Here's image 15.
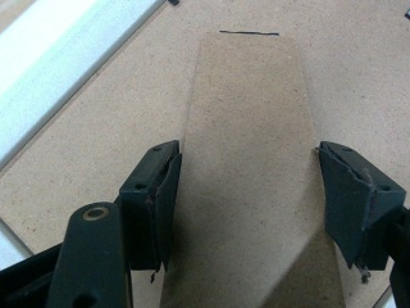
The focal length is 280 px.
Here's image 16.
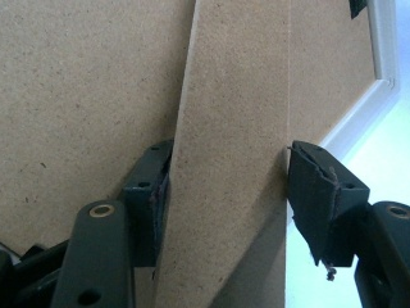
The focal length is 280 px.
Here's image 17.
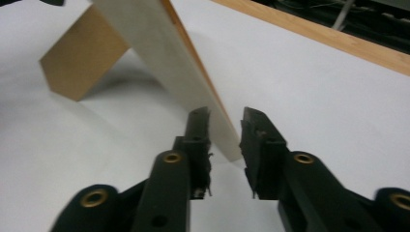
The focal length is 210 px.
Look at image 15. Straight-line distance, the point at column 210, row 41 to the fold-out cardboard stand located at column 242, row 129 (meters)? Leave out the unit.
0.041

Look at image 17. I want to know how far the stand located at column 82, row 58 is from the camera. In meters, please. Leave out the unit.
0.214

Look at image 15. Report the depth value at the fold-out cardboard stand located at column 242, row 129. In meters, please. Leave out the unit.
0.094

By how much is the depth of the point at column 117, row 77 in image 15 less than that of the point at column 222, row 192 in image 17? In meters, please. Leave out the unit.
0.069

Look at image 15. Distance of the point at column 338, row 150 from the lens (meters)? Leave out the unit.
0.081

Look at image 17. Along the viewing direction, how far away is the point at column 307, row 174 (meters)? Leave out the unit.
0.063

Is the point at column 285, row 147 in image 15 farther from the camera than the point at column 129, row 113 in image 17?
no

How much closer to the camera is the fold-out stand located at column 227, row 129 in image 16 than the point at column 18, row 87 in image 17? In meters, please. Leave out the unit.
0.181

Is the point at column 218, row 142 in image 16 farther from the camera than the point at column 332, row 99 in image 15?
no

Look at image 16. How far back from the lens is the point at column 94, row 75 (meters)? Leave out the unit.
0.116

